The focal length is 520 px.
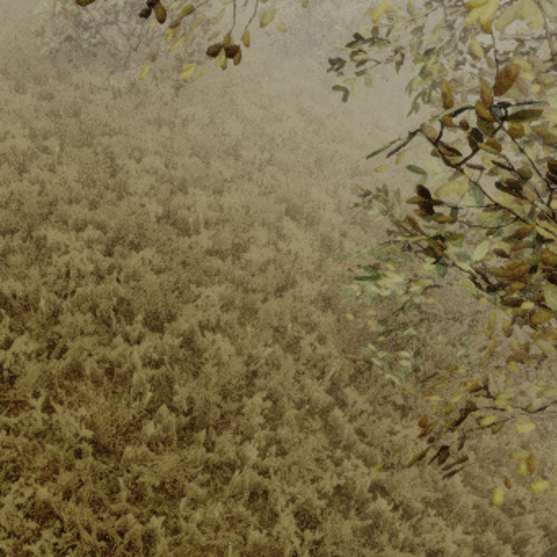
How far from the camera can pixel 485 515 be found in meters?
6.56

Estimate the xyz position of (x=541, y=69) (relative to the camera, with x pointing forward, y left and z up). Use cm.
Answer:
(362, -172, 141)

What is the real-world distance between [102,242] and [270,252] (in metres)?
2.61

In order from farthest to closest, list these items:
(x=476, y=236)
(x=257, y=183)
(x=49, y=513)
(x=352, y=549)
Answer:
(x=257, y=183) > (x=476, y=236) > (x=352, y=549) > (x=49, y=513)

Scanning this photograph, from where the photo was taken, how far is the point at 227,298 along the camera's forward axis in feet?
25.5

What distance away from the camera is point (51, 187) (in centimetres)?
800

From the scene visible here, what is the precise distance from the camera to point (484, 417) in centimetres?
274

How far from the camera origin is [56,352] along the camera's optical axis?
6.07 meters

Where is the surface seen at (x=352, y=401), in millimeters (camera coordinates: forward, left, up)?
(6883, -873, -1509)

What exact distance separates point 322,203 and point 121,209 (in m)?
3.75

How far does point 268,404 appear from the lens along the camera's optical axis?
252 inches

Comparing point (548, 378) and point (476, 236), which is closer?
point (476, 236)

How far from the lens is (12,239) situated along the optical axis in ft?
24.0

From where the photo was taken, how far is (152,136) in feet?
32.4

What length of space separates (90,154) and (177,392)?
461 cm

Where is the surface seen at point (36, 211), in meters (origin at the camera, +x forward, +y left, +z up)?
(7.35, 3.62, 1.01)

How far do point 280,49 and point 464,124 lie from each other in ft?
49.0

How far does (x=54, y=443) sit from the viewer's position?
557 centimetres

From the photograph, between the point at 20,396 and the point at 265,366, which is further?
the point at 265,366

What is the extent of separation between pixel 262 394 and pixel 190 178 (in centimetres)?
455

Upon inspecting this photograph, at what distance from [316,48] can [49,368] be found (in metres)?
13.2

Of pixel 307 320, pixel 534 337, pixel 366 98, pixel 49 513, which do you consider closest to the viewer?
pixel 534 337

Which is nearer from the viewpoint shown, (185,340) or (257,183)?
(185,340)
